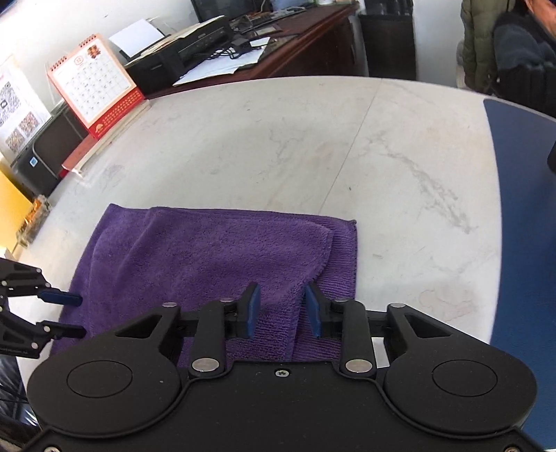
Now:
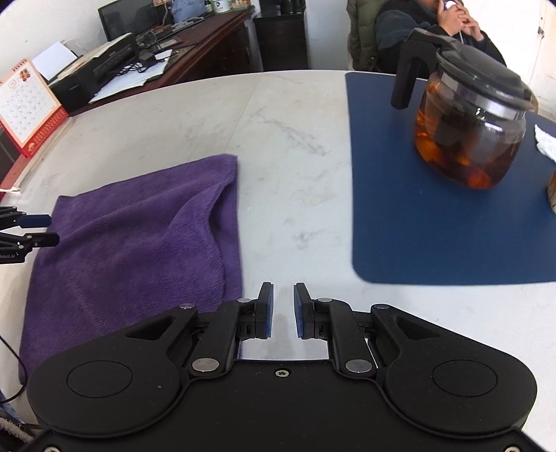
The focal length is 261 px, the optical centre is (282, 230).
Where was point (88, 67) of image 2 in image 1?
[173, 48]
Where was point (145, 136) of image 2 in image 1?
[226, 141]
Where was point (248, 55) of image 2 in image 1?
[353, 54]
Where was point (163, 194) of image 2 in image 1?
[234, 243]
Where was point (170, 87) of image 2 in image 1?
[263, 81]
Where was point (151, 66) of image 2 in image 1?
[245, 53]
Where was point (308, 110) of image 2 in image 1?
[446, 146]
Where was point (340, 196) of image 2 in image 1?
[481, 309]
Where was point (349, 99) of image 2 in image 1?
[494, 139]
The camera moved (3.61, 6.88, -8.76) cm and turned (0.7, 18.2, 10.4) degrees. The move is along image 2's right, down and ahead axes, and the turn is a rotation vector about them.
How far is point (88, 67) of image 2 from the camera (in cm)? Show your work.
Same point in image 1: (173, 48)
Lens distortion: too large to triangulate
Estimated depth ≈ 58.1 cm
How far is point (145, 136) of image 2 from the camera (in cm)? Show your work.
Same point in image 1: (226, 141)
Lens distortion: too large to triangulate
Estimated depth ≈ 37.7 cm
